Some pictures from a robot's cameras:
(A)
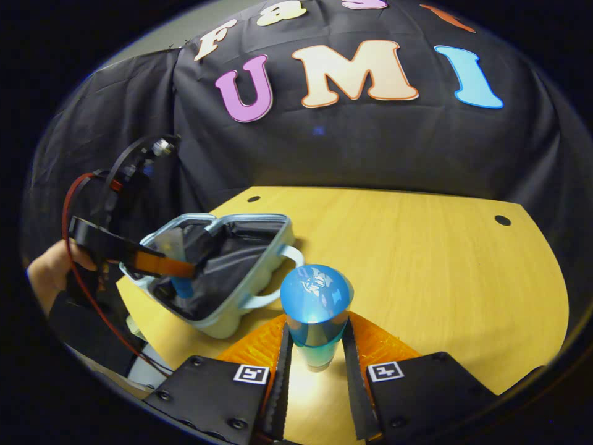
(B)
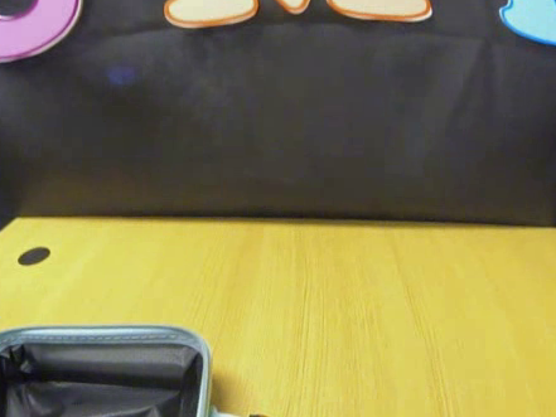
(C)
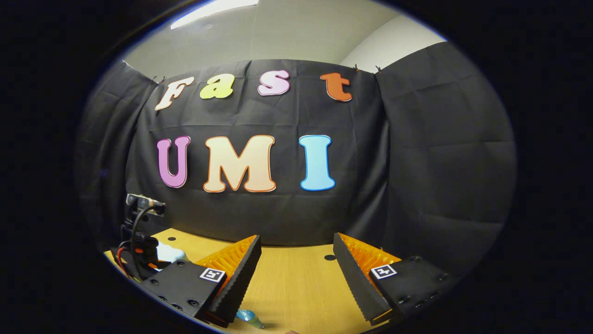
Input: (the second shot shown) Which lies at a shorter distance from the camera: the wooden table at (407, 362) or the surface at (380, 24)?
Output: Going with the wooden table at (407, 362).
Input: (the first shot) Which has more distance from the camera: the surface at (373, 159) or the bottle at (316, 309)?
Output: I'd go with the surface at (373, 159).
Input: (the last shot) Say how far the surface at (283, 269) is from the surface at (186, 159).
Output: 76.2 centimetres
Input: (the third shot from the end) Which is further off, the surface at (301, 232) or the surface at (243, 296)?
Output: The surface at (301, 232) is further away.
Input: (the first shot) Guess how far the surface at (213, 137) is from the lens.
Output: It's roughly 80.6 centimetres from the lens.
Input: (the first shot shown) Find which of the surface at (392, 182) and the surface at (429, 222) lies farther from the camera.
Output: The surface at (392, 182) is deeper.
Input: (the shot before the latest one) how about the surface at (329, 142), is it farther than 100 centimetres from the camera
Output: no
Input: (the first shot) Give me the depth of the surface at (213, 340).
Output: Roughly 28.7 centimetres from the viewpoint.
